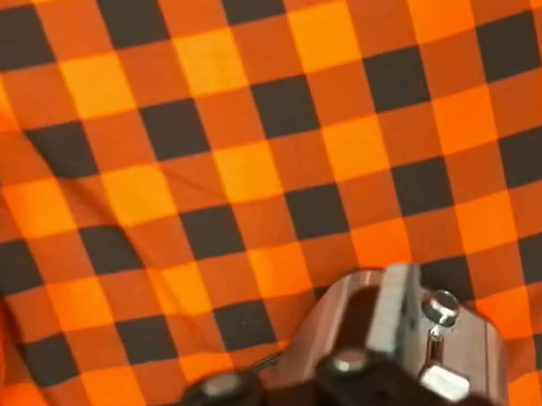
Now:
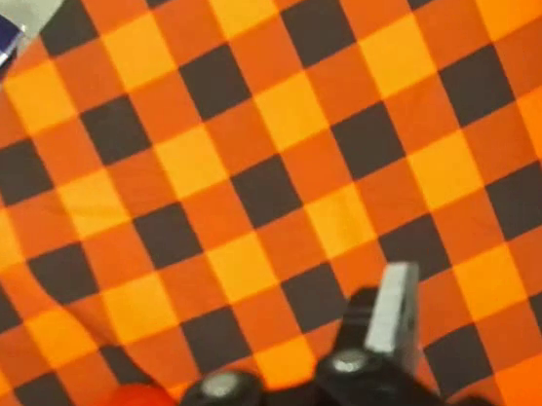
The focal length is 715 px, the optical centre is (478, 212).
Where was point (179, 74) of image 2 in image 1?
out of view
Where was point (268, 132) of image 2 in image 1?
out of view
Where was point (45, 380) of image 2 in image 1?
out of view
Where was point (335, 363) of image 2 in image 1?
on the gripper
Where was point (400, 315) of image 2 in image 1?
on the gripper
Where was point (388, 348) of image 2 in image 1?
on the gripper
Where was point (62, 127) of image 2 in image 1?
out of view
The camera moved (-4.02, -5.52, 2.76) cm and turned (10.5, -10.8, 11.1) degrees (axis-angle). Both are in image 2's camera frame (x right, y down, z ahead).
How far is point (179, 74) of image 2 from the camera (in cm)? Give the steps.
In image 1: out of view, so can't triangulate
Depth by eye ≈ 50.2 cm
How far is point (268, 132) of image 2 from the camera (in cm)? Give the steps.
In image 1: out of view, so can't triangulate
Depth by eye ≈ 50.2 cm
